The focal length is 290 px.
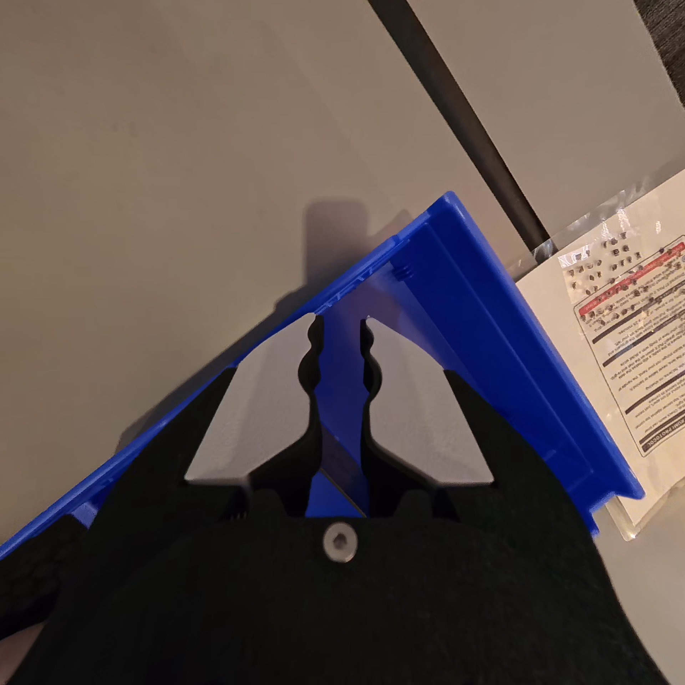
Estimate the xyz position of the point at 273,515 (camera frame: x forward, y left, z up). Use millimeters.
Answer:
(55, 13, -33)

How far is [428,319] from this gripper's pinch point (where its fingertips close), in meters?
0.12

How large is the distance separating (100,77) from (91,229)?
0.10 m

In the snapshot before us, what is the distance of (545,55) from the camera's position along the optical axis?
0.23 meters

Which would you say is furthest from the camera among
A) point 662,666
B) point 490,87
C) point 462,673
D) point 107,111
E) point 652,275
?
point 662,666

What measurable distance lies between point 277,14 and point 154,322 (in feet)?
0.78

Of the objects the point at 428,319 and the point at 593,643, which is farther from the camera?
the point at 428,319

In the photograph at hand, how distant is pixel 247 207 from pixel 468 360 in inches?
8.36

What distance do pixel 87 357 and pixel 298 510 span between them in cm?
20.8

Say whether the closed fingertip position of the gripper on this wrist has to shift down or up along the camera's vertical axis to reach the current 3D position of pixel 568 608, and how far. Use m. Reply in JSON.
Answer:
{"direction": "down", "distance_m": 0.050}

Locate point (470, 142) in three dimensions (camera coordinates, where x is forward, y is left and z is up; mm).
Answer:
(230, -103, 160)

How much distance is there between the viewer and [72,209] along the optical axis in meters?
0.20

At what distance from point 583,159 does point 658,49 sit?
1398 mm

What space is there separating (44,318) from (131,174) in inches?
4.91

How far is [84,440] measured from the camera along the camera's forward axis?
0.23 m

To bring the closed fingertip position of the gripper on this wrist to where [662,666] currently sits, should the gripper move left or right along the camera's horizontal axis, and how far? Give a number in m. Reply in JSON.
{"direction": "right", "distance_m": 0.373}

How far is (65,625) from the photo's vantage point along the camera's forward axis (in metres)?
0.04

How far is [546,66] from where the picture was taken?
8.99 inches

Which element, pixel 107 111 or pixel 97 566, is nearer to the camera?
pixel 97 566

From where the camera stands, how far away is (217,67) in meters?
0.20

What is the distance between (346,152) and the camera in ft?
0.72

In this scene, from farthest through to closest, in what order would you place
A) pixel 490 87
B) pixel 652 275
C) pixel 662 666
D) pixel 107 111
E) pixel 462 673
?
pixel 662 666 > pixel 652 275 > pixel 490 87 > pixel 107 111 > pixel 462 673

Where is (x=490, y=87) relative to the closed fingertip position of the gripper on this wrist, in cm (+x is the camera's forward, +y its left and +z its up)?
(8.3, -11.7, 19.0)

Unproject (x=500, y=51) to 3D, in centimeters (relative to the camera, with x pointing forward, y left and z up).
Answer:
(22.3, -12.2, 22.5)

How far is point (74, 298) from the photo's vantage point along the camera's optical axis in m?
0.21

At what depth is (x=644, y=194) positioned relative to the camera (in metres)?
0.25
